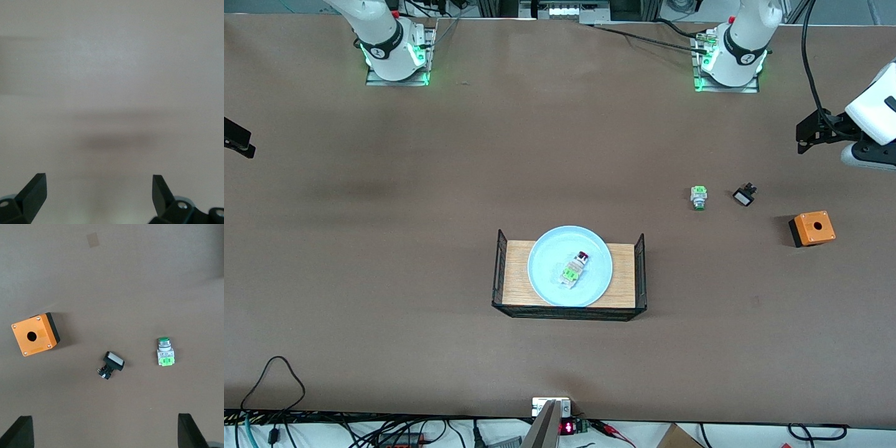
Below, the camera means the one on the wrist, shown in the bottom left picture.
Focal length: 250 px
I need to move sideways to line up with the green-capped switch at pixel [164, 353], and the move is 10.8 centimetres to the right.
The fingertips would draw even with the green-capped switch at pixel [164, 353] after a forward move of 40.9 centimetres.
